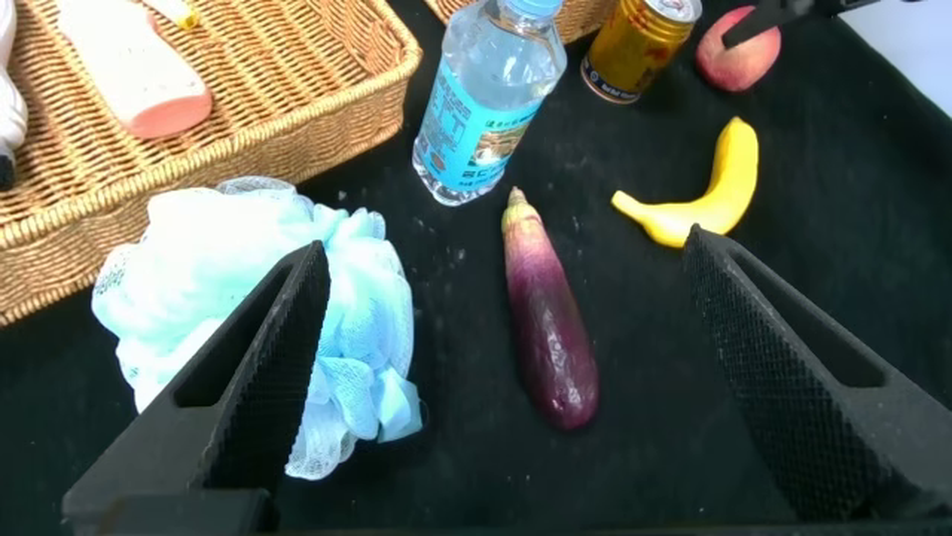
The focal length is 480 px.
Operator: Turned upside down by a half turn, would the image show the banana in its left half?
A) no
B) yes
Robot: B
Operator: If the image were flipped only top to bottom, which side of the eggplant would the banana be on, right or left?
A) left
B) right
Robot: B
